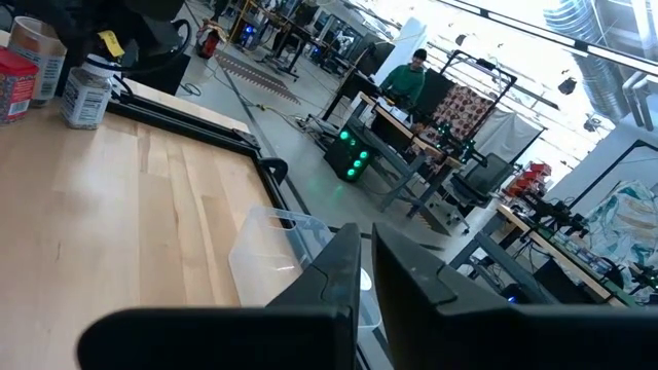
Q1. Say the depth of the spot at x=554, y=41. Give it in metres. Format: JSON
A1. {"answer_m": 3.97}

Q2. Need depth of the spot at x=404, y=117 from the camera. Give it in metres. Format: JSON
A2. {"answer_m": 3.58}

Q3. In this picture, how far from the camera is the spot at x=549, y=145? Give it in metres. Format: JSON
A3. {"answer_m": 4.67}

